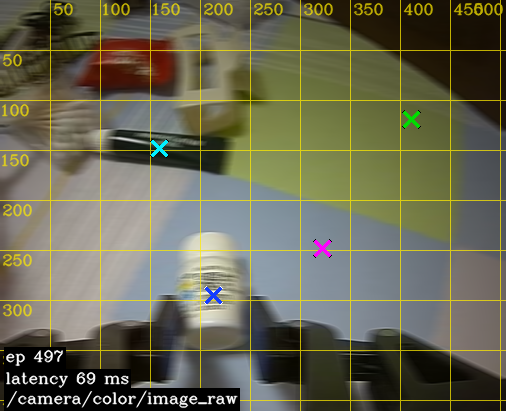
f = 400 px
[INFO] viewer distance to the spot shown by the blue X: 5.5 inches
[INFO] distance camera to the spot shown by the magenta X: 7.9 inches
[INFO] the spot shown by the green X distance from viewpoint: 9.7 inches
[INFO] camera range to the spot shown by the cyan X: 8.8 inches
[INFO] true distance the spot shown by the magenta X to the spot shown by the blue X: 3.1 inches
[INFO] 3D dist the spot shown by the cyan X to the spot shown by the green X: 6.3 inches
